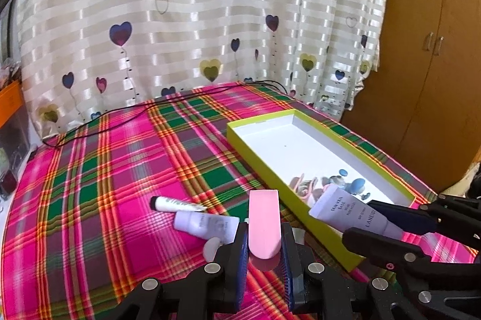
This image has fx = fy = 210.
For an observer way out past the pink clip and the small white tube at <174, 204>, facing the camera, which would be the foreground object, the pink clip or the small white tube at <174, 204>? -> the small white tube
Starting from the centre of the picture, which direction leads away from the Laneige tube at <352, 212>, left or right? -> left
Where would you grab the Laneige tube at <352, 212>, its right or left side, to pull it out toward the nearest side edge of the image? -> right
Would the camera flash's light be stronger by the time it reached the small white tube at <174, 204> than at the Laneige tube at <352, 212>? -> no
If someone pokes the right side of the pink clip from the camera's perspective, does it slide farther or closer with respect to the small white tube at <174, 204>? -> closer
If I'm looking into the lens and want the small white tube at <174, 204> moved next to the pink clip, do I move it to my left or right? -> left
